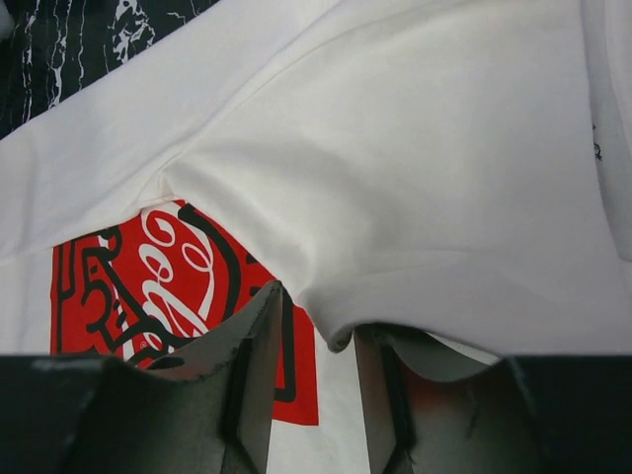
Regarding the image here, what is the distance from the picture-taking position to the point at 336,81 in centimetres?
19.6

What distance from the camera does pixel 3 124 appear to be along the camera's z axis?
0.403 meters

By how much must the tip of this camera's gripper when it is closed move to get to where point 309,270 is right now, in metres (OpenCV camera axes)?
(-0.003, -0.005, 0.042)

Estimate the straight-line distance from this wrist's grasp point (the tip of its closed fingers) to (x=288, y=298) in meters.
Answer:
0.056

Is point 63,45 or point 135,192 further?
point 63,45

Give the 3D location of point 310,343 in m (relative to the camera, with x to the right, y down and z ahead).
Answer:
(-0.005, 0.051, 0.195)

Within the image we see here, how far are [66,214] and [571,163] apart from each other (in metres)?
0.351

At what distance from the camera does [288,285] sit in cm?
19.7

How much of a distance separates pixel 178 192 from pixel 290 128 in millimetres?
82

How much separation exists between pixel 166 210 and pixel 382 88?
161mm

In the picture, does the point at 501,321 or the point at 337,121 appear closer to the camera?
the point at 501,321

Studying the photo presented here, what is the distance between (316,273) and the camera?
7.46 inches

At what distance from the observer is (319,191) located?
7.66 inches

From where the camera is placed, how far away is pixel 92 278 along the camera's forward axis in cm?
29.3

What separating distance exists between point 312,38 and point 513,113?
0.337 feet

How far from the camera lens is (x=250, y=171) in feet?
0.700

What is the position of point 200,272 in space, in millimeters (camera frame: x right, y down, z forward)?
(-73, 19, 238)

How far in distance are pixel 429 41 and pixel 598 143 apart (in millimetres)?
85

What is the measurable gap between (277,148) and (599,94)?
14.4 centimetres

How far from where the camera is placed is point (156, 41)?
28.5 cm

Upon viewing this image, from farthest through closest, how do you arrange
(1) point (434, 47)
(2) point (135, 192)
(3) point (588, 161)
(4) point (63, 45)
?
(4) point (63, 45), (2) point (135, 192), (1) point (434, 47), (3) point (588, 161)

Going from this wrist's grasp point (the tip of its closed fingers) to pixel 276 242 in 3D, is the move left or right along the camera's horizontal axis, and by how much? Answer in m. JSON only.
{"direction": "left", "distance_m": 0.021}

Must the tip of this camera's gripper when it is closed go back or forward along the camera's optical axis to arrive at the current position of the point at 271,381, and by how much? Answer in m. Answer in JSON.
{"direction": "back", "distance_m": 0.040}

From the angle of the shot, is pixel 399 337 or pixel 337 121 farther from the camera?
pixel 337 121

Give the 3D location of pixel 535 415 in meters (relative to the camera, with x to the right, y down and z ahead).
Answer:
(0.018, 0.014, 0.031)

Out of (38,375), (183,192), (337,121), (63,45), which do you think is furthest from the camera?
(63,45)

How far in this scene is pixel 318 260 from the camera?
19.0 cm
